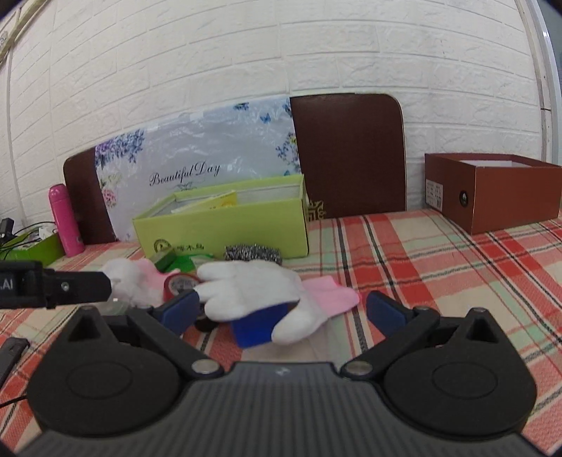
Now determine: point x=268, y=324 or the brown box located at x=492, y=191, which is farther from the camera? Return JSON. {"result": "brown box located at x=492, y=191"}
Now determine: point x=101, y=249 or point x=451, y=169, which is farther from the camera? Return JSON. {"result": "point x=101, y=249"}
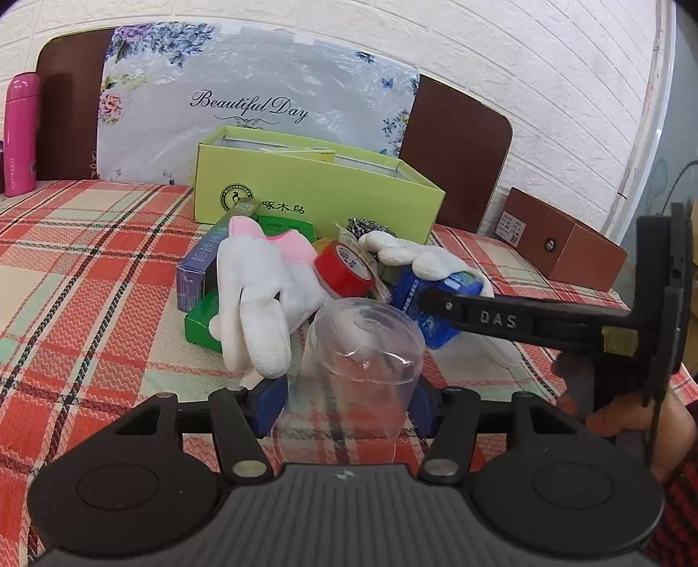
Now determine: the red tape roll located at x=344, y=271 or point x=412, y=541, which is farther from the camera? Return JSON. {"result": "red tape roll located at x=344, y=271"}
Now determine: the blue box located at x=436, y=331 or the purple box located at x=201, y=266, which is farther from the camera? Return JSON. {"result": "blue box"}
